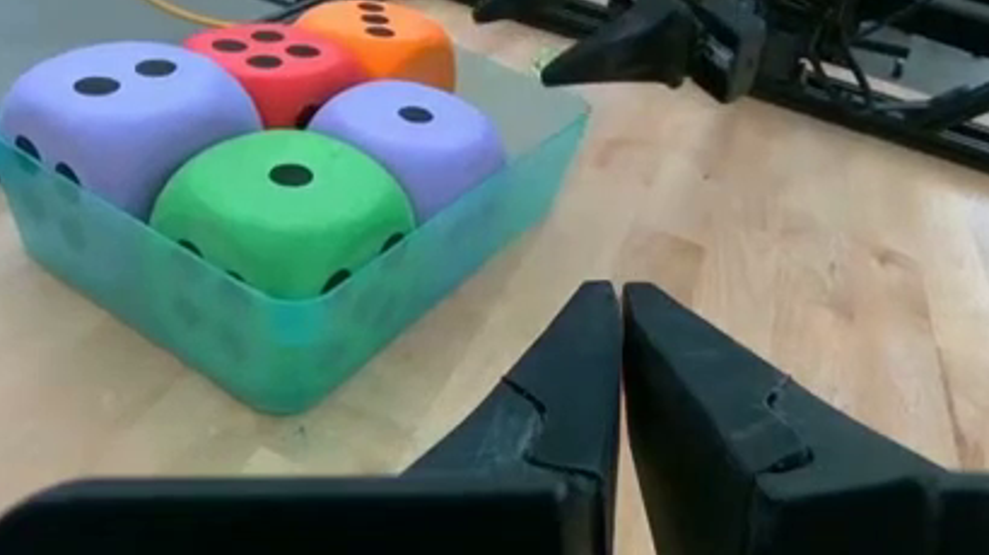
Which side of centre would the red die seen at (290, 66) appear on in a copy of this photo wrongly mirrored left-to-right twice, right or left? left
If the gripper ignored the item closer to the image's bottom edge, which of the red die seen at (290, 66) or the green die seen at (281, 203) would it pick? the red die
